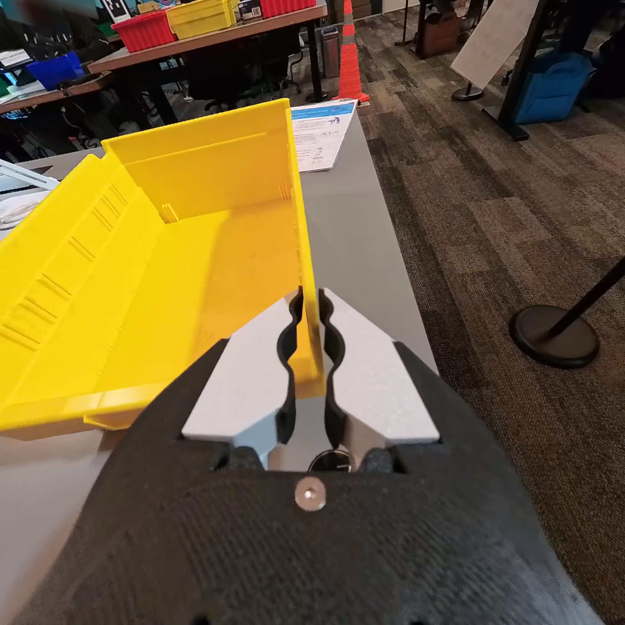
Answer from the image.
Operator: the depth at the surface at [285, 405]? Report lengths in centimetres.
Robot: about 7.1 cm
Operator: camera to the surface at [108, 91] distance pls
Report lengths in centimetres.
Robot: about 171.1 cm
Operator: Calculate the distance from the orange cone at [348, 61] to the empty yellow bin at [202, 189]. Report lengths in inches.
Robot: about 119.5 in
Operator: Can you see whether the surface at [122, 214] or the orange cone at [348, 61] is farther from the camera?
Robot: the orange cone at [348, 61]
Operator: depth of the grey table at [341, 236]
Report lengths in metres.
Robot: about 0.288 m
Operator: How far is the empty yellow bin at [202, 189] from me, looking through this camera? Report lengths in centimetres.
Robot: about 32.7 cm
